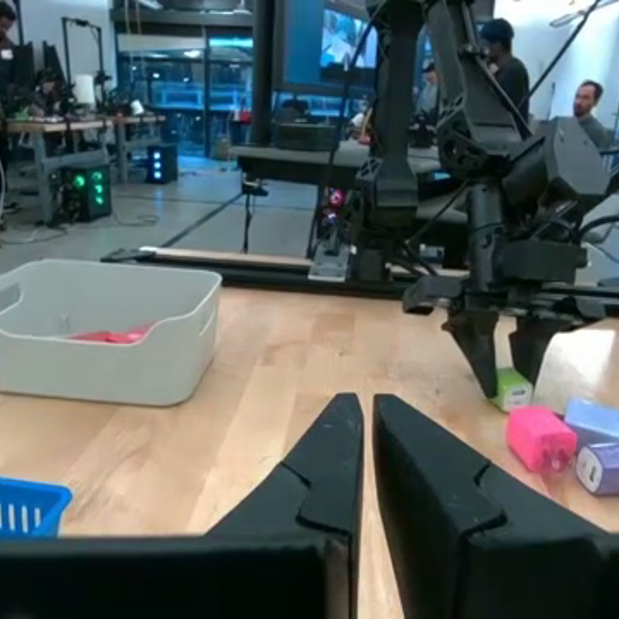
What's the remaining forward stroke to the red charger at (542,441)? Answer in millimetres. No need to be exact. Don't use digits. two hundred sixty-five millimetres
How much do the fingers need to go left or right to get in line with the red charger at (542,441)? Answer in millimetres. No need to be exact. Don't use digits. right: one hundred sixty-two millimetres
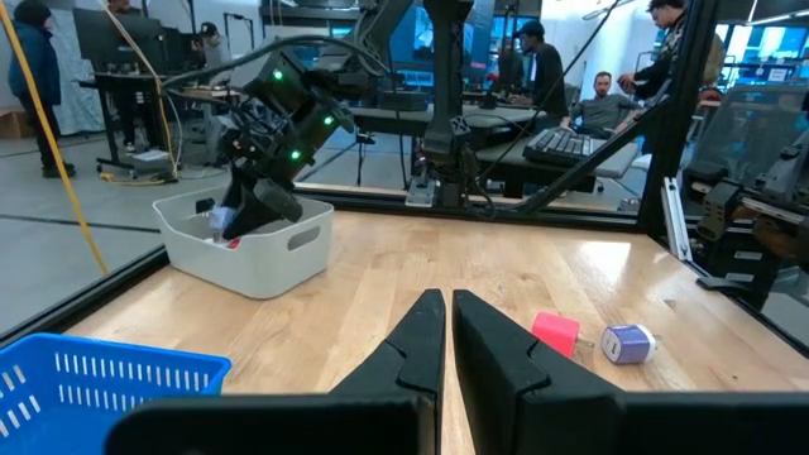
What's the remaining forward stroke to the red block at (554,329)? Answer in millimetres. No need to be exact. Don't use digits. two hundred forty-six millimetres
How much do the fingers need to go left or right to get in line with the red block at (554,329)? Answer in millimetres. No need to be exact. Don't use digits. right: one hundred thirty-two millimetres
